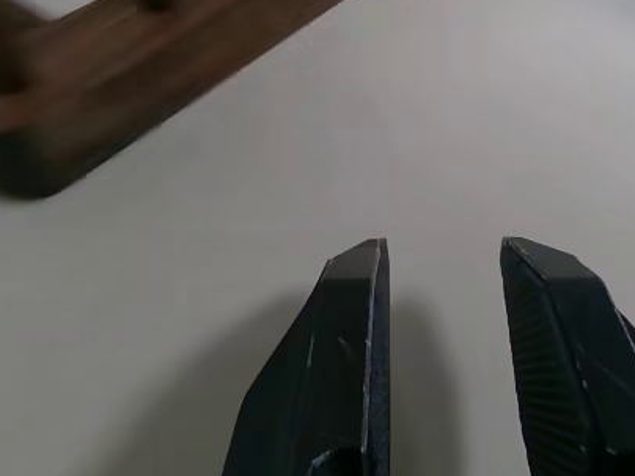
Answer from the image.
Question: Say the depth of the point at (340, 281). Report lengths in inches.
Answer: About 3.3in from the camera.

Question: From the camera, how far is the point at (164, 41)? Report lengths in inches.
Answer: About 5.4in from the camera.

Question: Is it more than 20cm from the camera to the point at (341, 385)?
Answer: no

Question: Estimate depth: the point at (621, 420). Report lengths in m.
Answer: 0.060m or so.

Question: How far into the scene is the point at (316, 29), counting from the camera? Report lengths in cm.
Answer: 17.2cm from the camera.

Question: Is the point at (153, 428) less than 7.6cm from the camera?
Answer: no

